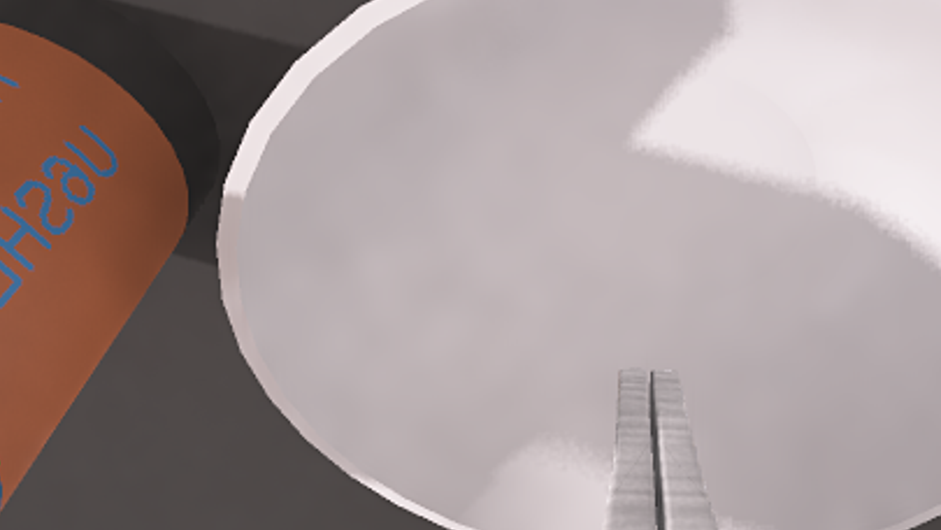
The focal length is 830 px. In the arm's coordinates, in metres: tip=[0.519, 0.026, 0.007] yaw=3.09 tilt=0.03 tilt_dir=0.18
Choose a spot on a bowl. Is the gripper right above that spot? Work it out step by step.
Bowl: at (693, 219)
Going straight down, the gripper lands at: (646, 199)
Offset right in the image ≈ 0.009 m
Offset up in the image ≈ -0.005 m
Image right, in the arm's axes = (cos(yaw), sin(yaw)) = (cos(3.09), sin(3.09)) = (-0.999, 0.052)
Image up, in the arm's axes = (-sin(yaw), cos(yaw)) = (-0.052, -0.999)
Move = offset right · image right + offset up · image up = 0.009 · (-0.999, 0.052) + (-0.005) · (-0.052, -0.999) = (-0.009, 0.005) m
New position = tip + move = (0.519, 0.026) + (-0.009, 0.005) = (0.510, 0.031) m
Length of the move = √((-0.009)² + 0.005²) = 0.010 m
Lined up (within 0.02 m)? 0.010 < 0.02, so yes
